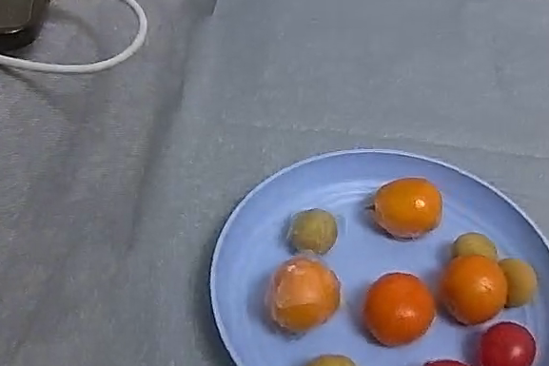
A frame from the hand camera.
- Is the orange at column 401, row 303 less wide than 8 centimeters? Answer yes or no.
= Yes.
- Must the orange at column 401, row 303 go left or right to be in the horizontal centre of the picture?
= left
